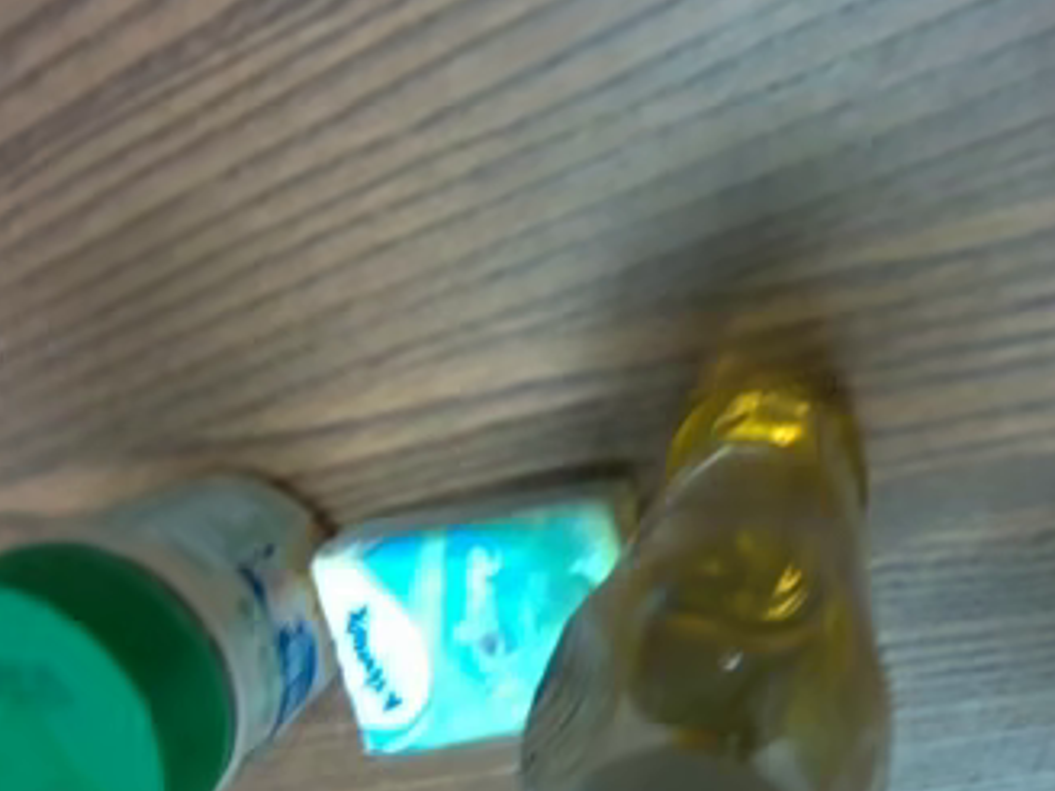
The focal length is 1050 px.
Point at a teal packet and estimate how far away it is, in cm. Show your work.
Position in the image: (455, 586)
Edges: (466, 509), (507, 734)
Size in pixels = √((507 − 466)² + (734 − 509)²) = 229 px
Actual size ≈ 5.2 cm
Distance from the camera = focal length × actual size / size in pixels = 1050 × 5.2 / 229 = 23.8 cm
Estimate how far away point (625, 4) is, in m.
0.222
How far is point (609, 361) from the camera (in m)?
0.242
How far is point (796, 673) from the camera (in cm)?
12.3
